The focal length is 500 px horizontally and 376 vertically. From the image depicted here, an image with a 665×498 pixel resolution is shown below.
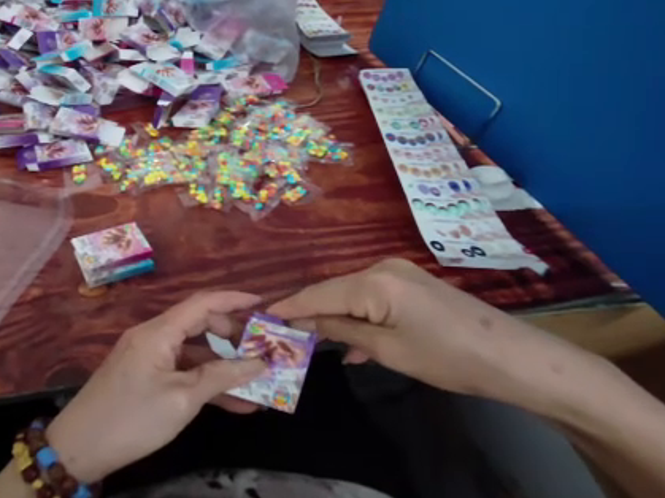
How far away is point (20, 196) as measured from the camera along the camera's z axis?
17.24 inches

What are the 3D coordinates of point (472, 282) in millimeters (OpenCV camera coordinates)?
(110, 31, 518)

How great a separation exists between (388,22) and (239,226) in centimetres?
46.2

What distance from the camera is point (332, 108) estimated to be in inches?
25.42

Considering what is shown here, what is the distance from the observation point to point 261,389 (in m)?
0.336

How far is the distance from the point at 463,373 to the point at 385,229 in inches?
10.38

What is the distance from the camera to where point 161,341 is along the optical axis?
29.4cm

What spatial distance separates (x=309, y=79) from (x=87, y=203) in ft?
1.294

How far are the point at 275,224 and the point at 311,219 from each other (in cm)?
3.7

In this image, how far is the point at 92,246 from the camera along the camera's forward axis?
15.78 inches

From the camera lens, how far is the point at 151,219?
470mm

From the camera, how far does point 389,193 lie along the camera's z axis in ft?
1.848

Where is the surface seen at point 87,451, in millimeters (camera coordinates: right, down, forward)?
(-119, 131, 265)

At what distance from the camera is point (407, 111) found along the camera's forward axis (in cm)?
61.2

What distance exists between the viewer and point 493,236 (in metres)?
0.513

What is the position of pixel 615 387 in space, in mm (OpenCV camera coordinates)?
(109, 69, 293)

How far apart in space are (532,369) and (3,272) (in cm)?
37.4
